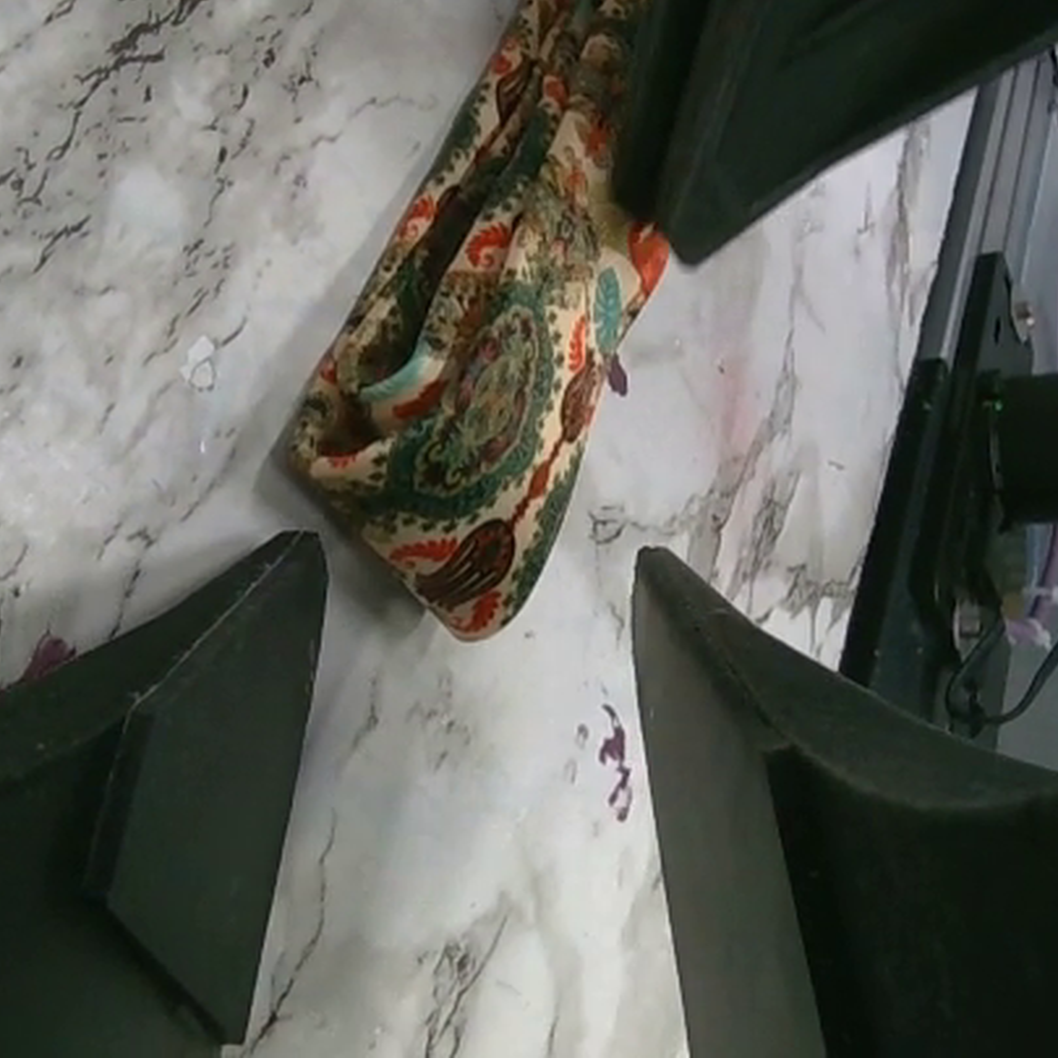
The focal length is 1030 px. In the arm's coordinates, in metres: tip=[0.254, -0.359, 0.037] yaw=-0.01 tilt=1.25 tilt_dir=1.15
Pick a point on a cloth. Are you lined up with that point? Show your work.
Cloth: at (445, 411)
Spot straight below the gripper: (439, 573)
Error right in the image ≈ -0.005 m
Error up in the image ≈ 0.023 m
Image right, in the arm's axes = (cos(yaw), sin(yaw)) = (cos(-0.01), sin(-0.01)) = (1.000, -0.010)
Image up, in the arm's axes = (-sin(yaw), cos(yaw)) = (0.010, 1.000)
Move = error right × image right + error up × image up = -0.005 × (1.000, -0.010) + 0.023 × (0.010, 1.000) = (-0.005, 0.023) m
Target = tip + move = (0.254, -0.359) + (-0.005, 0.023) = (0.249, -0.336) m
Distance to move = √((-0.005)² + 0.023²) = 0.024 m
Lined up (within 0.02 m)? 0.024 ≥ 0.02, so no
